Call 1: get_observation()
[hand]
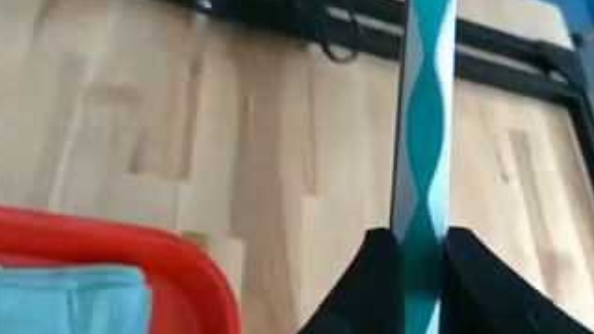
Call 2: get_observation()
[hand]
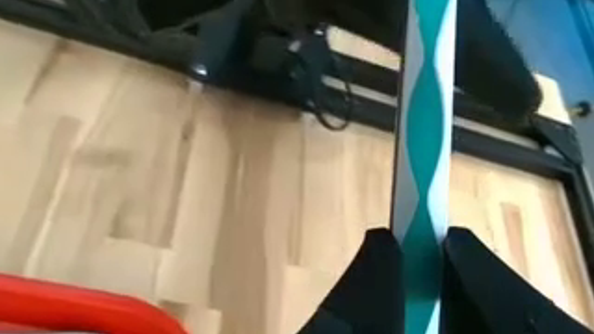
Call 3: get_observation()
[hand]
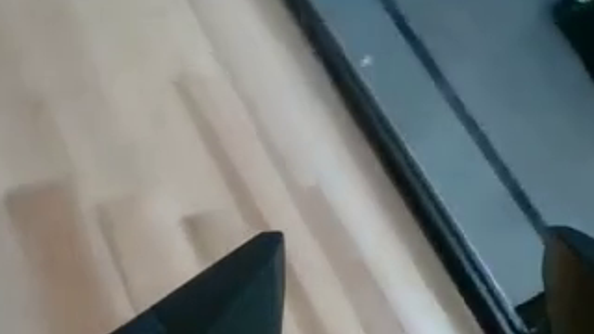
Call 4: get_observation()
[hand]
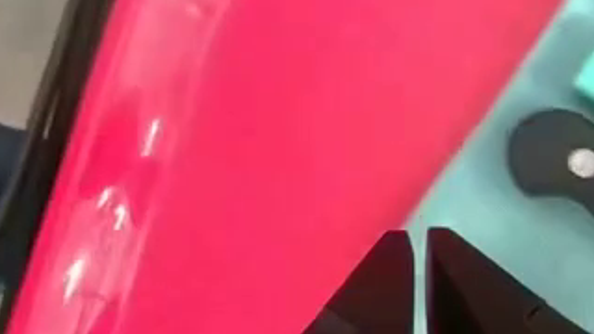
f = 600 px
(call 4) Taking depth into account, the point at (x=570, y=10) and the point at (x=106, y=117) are 0.13 meters apart.
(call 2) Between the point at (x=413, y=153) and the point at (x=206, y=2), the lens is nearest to the point at (x=413, y=153).
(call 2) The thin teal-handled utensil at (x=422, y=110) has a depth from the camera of 0.10 meters.
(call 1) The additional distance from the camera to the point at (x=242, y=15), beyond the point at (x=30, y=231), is 0.16 meters.
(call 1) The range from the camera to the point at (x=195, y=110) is 0.49 meters.
